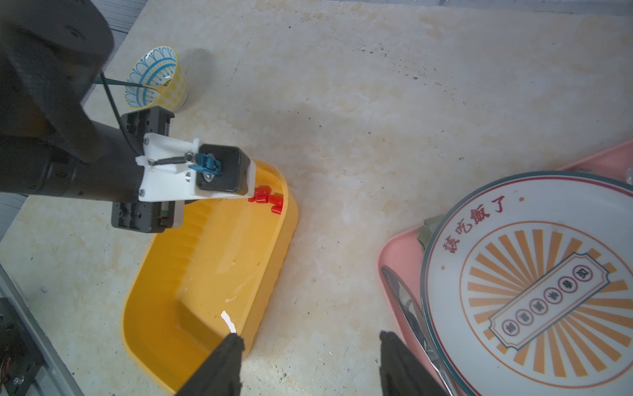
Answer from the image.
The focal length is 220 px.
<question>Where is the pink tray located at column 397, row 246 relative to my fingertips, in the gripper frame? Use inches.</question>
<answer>You'd move 3.7 in right, 2.3 in down and 5.6 in forward.</answer>
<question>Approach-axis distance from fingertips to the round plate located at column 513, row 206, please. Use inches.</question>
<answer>Approx. 4.9 in.</answer>
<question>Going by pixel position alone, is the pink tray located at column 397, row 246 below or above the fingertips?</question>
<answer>In the photo, the pink tray located at column 397, row 246 is above the fingertips.</answer>
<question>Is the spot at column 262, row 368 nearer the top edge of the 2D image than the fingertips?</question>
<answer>No.</answer>
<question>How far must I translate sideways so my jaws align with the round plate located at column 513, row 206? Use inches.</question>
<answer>It's 7.3 in right.</answer>
